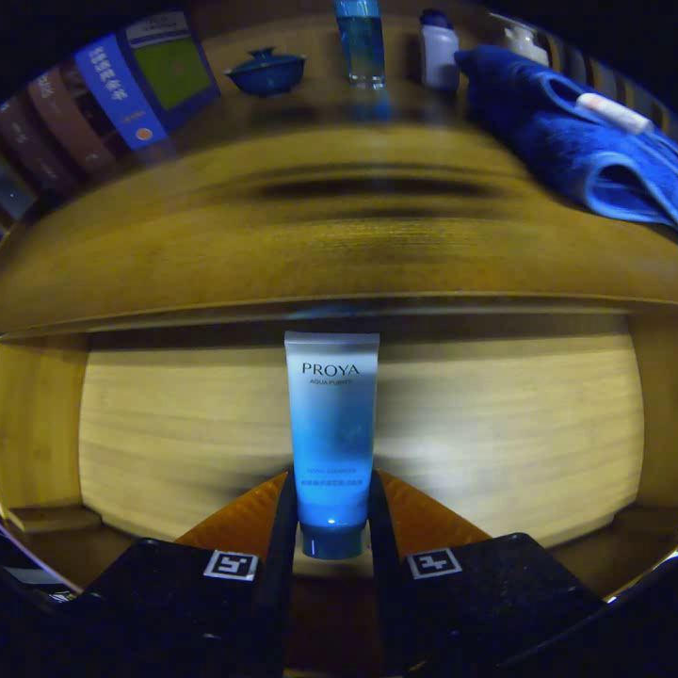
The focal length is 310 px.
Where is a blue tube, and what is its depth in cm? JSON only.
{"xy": [329, 359], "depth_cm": 10.6}
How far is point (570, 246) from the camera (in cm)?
7.9
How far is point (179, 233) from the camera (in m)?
0.10
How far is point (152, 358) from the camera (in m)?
0.20
